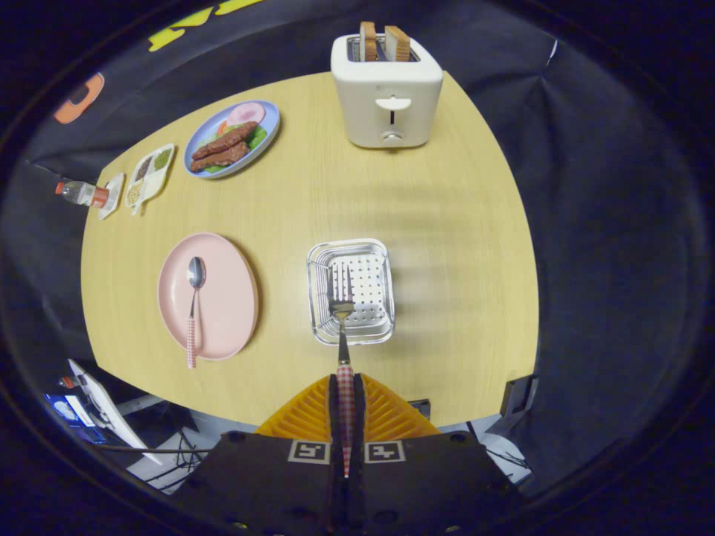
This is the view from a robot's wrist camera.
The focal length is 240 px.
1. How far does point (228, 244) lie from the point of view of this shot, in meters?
Point (228, 244) sits about 0.30 m away.
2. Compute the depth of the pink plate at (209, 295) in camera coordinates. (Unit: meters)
0.32 m.
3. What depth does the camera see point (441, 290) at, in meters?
Its depth is about 0.31 m.
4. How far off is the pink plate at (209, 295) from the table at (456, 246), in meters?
Approximately 0.38 m.
